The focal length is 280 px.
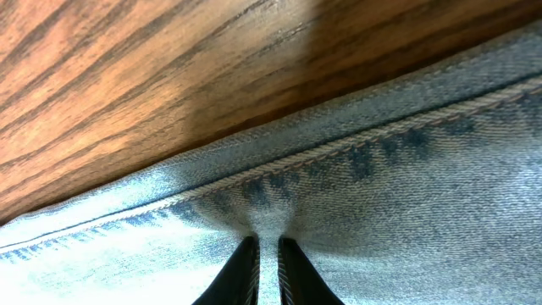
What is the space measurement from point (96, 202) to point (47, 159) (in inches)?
0.86

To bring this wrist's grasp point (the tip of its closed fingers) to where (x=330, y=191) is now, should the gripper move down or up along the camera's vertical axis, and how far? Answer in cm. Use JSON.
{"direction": "up", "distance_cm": 2.4}

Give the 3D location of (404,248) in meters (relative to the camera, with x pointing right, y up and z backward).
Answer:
(0.041, -0.029, -0.082)

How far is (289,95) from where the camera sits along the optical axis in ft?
0.198

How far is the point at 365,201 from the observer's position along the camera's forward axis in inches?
2.88

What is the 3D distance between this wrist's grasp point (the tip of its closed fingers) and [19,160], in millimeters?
94

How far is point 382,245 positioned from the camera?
8.2 centimetres

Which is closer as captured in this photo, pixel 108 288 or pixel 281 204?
pixel 281 204

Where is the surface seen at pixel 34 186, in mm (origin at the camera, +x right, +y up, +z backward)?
(-91, -14, -105)

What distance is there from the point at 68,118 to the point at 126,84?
0.087ft

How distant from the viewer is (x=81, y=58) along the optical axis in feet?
0.217

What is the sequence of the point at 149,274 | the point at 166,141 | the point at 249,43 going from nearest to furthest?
the point at 249,43 < the point at 166,141 < the point at 149,274

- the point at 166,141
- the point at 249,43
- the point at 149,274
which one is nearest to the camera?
the point at 249,43

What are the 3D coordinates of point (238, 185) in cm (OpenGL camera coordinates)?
(-0.9, -1.0, -7.8)

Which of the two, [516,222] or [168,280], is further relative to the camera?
[168,280]

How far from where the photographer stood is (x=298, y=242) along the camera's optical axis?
3.51 inches

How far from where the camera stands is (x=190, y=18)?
2.17 inches

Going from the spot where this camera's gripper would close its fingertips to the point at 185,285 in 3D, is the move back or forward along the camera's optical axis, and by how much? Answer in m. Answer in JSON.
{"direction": "forward", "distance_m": 0.028}

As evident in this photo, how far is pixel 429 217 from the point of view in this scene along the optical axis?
7.3cm

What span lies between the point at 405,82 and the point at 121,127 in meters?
0.073

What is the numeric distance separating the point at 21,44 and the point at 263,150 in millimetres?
65

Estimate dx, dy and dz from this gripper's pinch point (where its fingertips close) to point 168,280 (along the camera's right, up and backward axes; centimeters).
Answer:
(-4.5, -2.3, -2.8)

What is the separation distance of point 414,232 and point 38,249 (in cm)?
15.9

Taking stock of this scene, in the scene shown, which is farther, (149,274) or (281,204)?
(149,274)

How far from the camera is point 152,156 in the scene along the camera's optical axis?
8.1cm

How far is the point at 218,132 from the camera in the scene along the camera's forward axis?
7.0cm

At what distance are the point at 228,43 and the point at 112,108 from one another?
3.9 cm
